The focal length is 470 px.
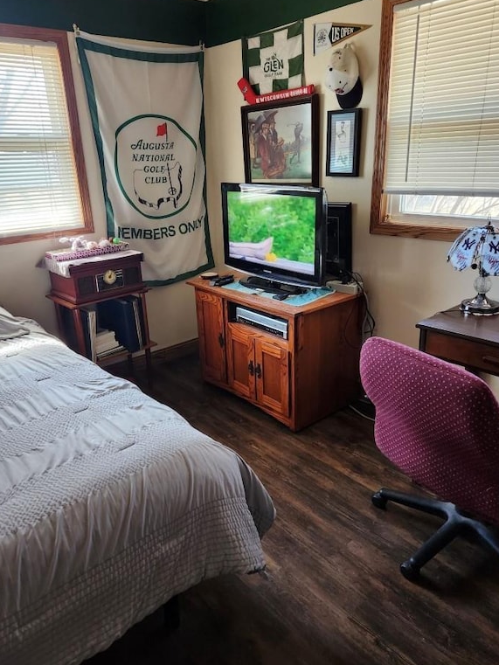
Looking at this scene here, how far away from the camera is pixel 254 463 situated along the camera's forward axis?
2481 millimetres

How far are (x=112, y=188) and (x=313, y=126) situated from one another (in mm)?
1386

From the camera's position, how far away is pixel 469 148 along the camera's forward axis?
2211mm

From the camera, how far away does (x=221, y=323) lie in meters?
2.98

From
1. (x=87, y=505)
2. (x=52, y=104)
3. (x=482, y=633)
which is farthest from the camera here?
(x=52, y=104)

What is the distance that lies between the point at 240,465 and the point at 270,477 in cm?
87

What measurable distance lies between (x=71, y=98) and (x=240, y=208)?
4.11 feet

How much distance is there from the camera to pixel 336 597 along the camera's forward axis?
68.2 inches

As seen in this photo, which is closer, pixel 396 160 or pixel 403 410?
pixel 403 410

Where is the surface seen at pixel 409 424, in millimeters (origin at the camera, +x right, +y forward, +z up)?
(539, 1618, -309)

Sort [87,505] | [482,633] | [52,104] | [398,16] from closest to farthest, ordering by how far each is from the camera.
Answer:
[87,505], [482,633], [398,16], [52,104]

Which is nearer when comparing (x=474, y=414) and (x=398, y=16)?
(x=474, y=414)

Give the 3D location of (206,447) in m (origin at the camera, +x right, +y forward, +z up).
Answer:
(-0.13, 1.49, -0.36)

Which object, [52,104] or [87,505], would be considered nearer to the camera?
[87,505]

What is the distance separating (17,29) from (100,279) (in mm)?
1464

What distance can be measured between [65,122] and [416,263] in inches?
90.2

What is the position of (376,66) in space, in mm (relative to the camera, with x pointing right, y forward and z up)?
(656, 2421, 1377)

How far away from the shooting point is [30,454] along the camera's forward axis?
4.70ft

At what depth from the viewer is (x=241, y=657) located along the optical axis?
153cm

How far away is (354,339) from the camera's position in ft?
9.37

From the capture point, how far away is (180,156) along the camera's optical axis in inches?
135

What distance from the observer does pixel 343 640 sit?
1.58 meters

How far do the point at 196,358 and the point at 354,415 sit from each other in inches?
56.3
